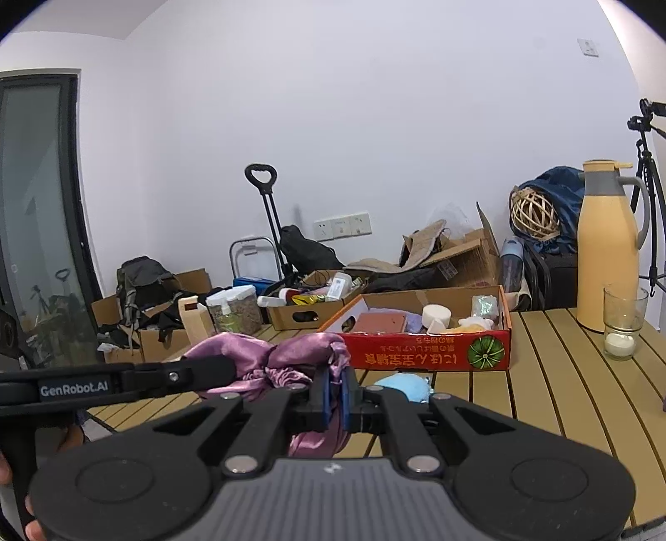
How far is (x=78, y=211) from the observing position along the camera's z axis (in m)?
1.381

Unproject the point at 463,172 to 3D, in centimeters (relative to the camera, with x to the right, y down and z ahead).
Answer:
(48.9, -49.1, 103.0)

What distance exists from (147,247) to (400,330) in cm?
186.7

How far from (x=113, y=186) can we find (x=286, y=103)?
1293 mm

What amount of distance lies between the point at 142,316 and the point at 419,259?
1.355m

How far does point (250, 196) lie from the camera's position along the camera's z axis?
4.592 feet

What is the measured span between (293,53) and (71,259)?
1735 mm

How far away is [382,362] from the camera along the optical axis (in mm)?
503

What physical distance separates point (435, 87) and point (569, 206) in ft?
2.199

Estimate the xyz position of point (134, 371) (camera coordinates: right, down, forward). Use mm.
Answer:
(-134, 47, 173)

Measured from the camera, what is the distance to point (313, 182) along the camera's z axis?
127.2 cm

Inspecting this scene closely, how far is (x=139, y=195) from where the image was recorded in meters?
1.671

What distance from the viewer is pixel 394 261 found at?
125.3 centimetres

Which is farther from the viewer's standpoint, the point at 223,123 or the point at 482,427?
the point at 223,123

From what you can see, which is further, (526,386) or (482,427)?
(526,386)

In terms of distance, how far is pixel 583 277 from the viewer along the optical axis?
436 millimetres

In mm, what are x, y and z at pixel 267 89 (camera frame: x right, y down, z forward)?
(-315, -996, 1181)

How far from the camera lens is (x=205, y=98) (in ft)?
4.252

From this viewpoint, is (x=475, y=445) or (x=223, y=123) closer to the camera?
(x=475, y=445)

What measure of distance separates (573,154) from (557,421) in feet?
3.614

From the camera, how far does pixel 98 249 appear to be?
1.511 m

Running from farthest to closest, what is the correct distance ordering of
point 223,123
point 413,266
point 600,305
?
point 223,123, point 413,266, point 600,305

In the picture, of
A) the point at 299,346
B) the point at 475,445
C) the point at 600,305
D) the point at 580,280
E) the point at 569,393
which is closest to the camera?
the point at 475,445
